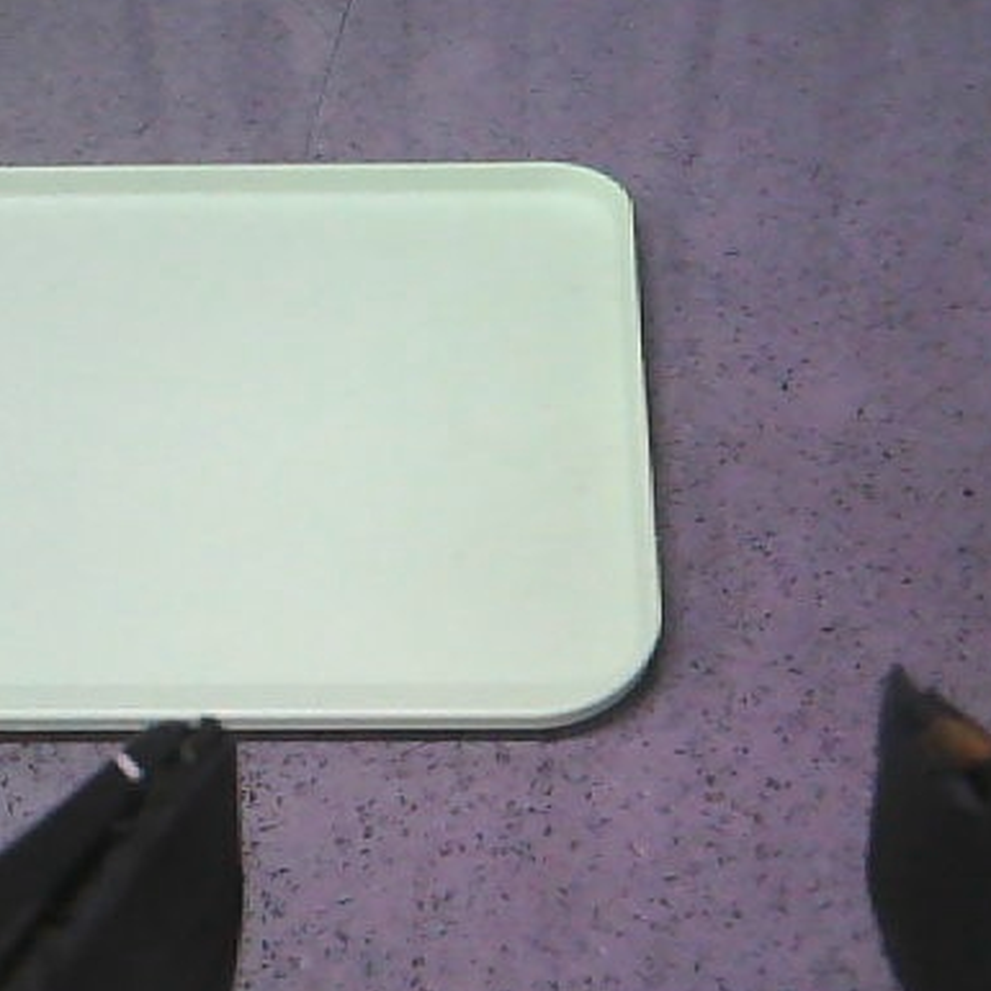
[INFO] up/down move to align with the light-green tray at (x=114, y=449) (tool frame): Down by 0.068 m.
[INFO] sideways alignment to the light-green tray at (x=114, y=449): Left by 0.134 m.
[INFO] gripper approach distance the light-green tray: 0.279 m.
